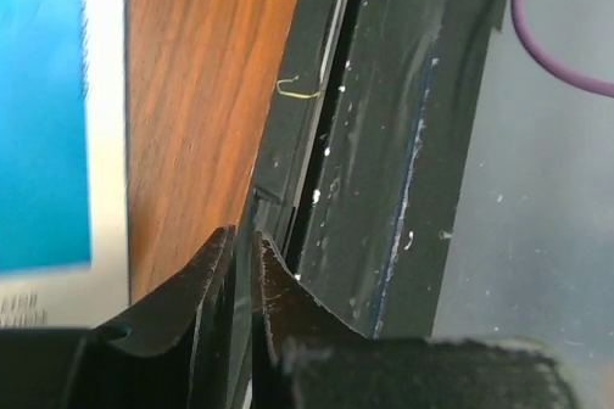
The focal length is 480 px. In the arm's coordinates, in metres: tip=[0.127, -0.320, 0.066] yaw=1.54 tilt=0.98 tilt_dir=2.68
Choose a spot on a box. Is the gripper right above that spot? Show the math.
Box: at (0, 157)
Spot straight below the gripper: (173, 221)
Error right in the image ≈ -0.066 m
Error up in the image ≈ 0.026 m
Image right, in the arm's axes = (cos(yaw), sin(yaw)) = (cos(1.54), sin(1.54)) = (0.031, 1.000)
Image up, in the arm's axes = (-sin(yaw), cos(yaw)) = (-1.000, 0.031)
Move = error right · image right + error up · image up = -0.066 · (0.031, 1.000) + 0.026 · (-1.000, 0.031) = (-0.028, -0.065) m
New position = tip + move = (0.127, -0.320) + (-0.028, -0.065) = (0.099, -0.385) m
Length of the move = √((-0.028)² + (-0.065)²) = 0.071 m
Lined up (within 0.02 m)? 0.071 ≥ 0.02, so no
